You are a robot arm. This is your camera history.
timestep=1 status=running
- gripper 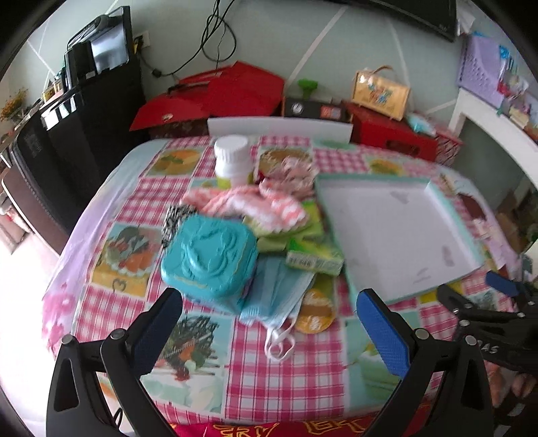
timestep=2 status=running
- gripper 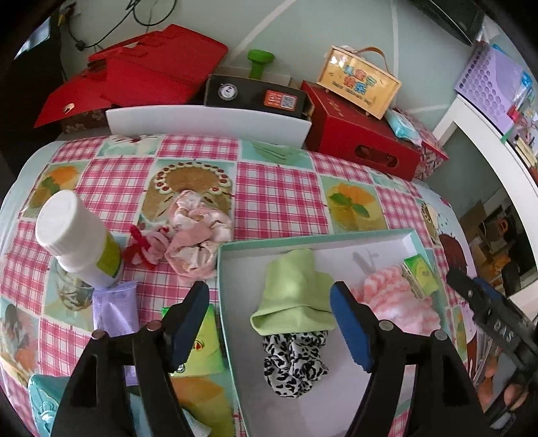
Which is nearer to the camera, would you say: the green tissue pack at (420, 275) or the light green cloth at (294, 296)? the light green cloth
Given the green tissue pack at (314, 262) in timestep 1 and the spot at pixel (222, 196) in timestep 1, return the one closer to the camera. the green tissue pack at (314, 262) in timestep 1
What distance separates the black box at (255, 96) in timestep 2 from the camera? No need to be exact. 30 cm
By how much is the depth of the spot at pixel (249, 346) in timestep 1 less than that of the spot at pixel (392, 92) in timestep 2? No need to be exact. 15 cm
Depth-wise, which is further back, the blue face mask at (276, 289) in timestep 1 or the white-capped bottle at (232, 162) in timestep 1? the white-capped bottle
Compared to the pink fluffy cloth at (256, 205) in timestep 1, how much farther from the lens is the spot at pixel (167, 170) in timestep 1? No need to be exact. 13 cm
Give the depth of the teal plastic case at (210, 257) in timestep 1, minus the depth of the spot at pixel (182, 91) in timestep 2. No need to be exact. -10 cm
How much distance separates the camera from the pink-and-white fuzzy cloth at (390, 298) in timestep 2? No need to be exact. 18 cm
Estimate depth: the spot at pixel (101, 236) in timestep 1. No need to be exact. 27 cm
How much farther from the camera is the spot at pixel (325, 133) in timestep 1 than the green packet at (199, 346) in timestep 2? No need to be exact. 36 cm
